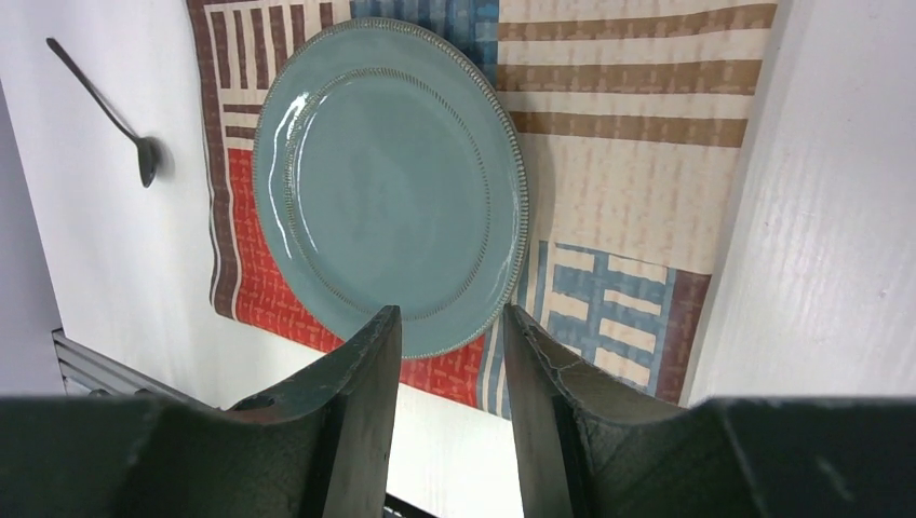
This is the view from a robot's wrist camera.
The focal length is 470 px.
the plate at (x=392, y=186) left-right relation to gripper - left
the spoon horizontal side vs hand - left
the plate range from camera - 0.309 metres
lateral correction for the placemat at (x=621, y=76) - right
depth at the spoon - 0.429 metres
